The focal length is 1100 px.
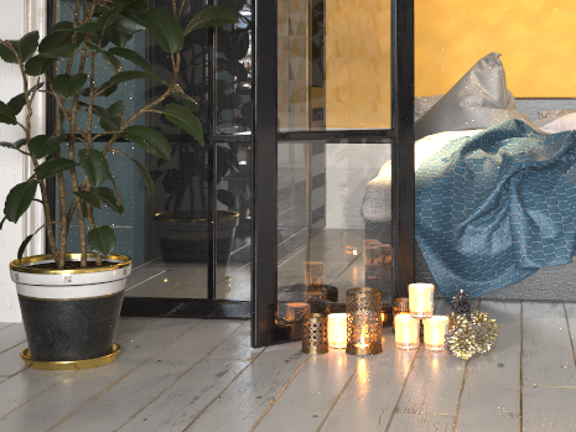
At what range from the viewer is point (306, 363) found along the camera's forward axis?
332 centimetres

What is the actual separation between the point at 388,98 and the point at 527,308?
99 centimetres

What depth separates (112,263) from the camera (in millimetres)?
3498

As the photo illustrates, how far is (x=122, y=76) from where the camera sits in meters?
3.26

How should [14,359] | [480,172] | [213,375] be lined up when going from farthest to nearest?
[480,172] → [14,359] → [213,375]

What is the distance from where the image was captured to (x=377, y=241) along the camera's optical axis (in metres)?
3.71

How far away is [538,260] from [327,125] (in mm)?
1028

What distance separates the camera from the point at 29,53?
3.22m

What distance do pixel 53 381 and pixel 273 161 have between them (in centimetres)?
90

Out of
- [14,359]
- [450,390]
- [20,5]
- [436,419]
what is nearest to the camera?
[436,419]

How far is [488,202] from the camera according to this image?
4.08 m

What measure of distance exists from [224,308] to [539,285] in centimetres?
121

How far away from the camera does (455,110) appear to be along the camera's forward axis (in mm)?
5392

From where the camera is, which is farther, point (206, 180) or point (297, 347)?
point (206, 180)

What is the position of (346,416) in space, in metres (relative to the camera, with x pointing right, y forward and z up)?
(0.15, 2.78, -0.49)

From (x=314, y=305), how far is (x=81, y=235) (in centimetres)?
77

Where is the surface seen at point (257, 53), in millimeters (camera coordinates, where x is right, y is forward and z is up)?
(-97, 3368, 500)

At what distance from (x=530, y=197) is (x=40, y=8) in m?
1.94

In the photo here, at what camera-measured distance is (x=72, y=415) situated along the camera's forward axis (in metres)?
2.85

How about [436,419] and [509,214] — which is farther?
[509,214]

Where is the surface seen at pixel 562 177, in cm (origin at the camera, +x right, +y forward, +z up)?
(105, 417, 14)

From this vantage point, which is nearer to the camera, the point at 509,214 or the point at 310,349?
the point at 310,349

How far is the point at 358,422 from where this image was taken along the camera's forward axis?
8.93 ft
